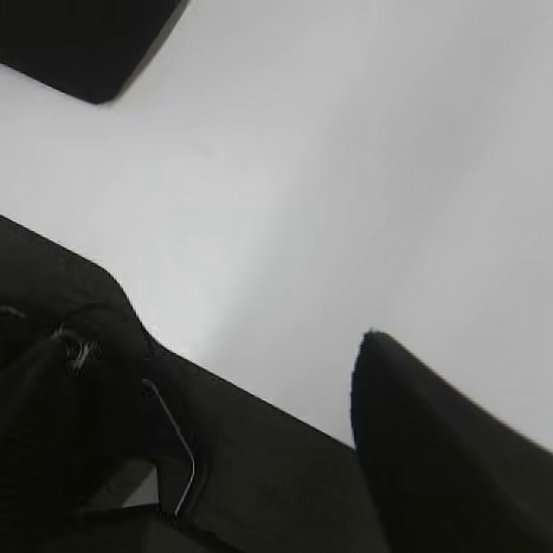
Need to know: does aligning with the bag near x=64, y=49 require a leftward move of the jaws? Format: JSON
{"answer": true}
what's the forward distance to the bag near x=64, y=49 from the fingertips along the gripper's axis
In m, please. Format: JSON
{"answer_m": 0.244}
